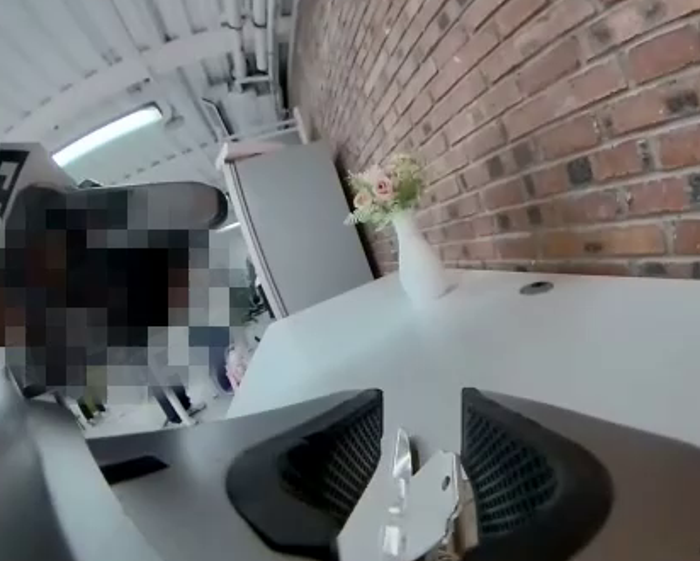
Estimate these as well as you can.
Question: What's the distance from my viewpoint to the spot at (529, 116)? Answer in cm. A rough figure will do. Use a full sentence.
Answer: From the lens, the spot at (529, 116) is about 33 cm away.

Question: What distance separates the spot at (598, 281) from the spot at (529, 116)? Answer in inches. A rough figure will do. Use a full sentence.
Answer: The direct distance between the spot at (598, 281) and the spot at (529, 116) works out to 12 in.

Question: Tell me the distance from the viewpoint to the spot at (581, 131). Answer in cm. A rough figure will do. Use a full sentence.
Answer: Measured from the camera, the spot at (581, 131) is 25 cm away.

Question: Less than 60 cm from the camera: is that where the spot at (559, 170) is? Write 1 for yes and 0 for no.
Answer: 1

